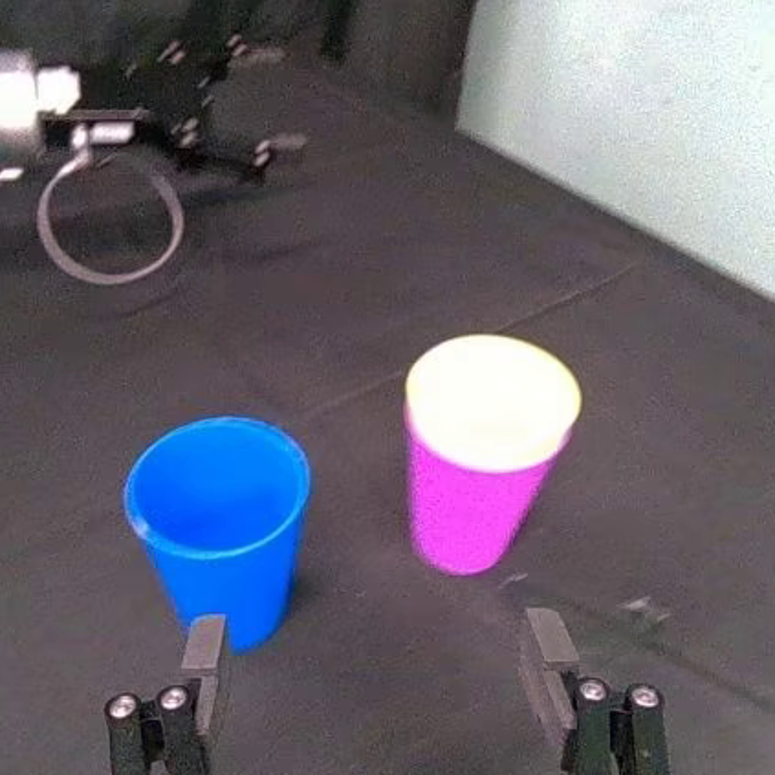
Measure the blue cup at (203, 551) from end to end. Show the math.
True span ≈ 8.3 cm
Opposite edges: (188, 625), (232, 418)
Apparent span = √((232 − 188)² + (625 − 418)²) = 212 px
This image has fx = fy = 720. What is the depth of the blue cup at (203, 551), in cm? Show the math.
Distance = focal length × true span / apparent span = 720 × 8.3 / 212 = 28.2 cm
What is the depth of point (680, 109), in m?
0.783
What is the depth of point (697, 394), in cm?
42.3
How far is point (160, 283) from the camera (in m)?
0.494
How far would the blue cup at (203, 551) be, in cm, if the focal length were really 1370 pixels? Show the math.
Distance = focal length × true span / apparent span = 1370 × 8.3 / 212 = 53.6 cm
